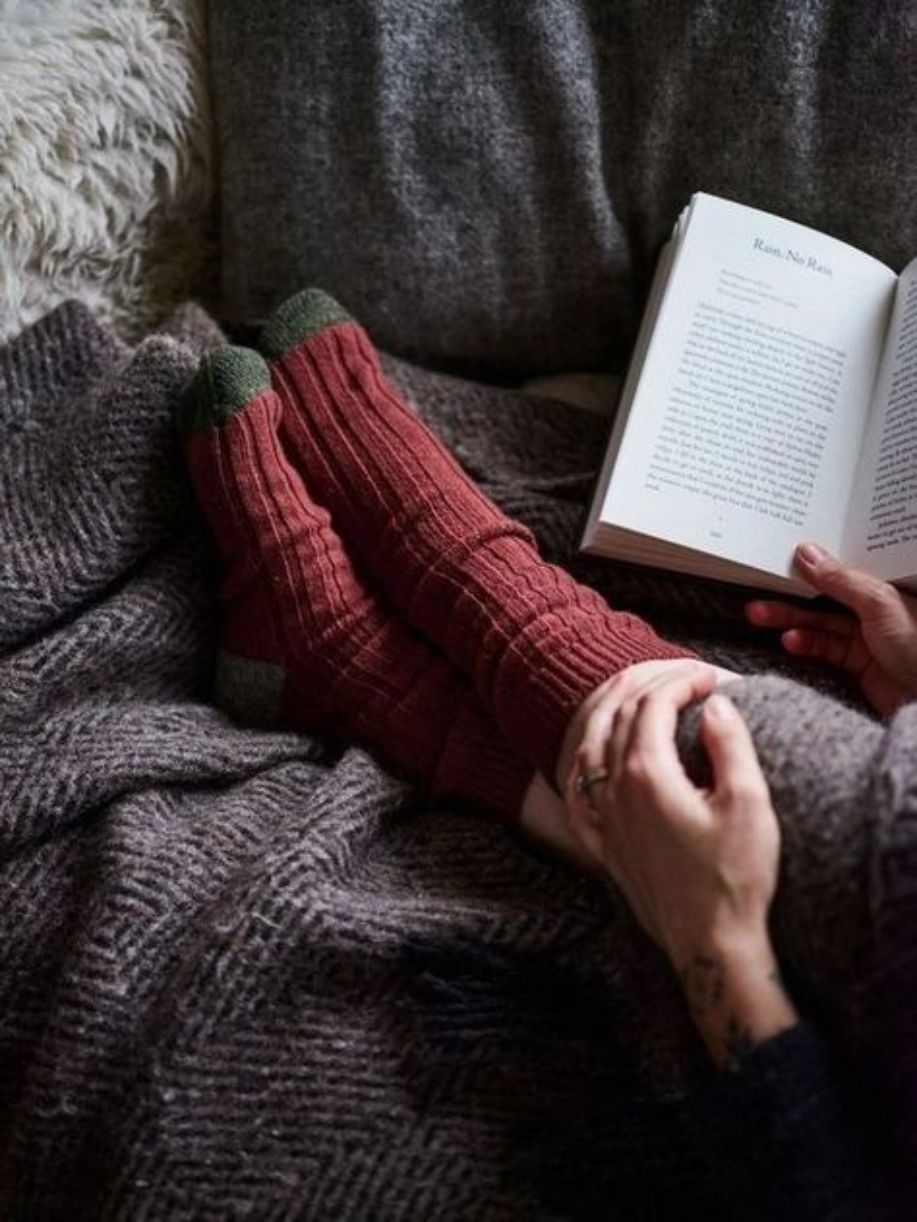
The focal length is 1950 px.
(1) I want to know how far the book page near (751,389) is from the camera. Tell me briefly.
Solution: The camera is separated from the book page near (751,389) by 109.9 centimeters.
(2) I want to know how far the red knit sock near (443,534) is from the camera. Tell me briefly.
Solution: The camera is separated from the red knit sock near (443,534) by 107.6 centimeters.
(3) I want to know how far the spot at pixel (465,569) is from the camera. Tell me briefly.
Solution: The camera is separated from the spot at pixel (465,569) by 106.1 centimeters.
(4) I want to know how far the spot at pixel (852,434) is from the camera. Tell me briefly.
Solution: The camera is separated from the spot at pixel (852,434) by 110.3 centimeters.
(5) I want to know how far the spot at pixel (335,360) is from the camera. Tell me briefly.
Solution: The camera is separated from the spot at pixel (335,360) by 111.9 centimeters.
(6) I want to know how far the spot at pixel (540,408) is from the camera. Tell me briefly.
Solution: The camera is separated from the spot at pixel (540,408) by 116.9 centimeters.
